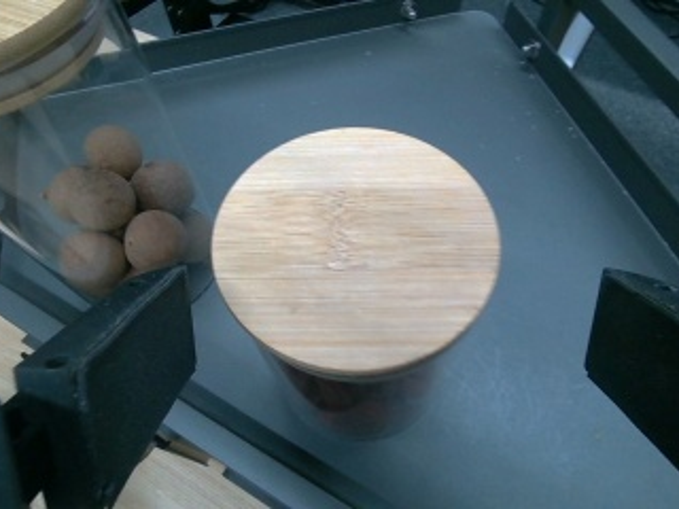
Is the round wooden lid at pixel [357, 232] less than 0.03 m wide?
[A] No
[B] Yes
[A] No
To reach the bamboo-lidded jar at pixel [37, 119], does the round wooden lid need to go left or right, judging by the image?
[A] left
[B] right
[A] left
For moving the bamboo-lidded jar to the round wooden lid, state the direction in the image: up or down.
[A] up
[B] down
[B] down
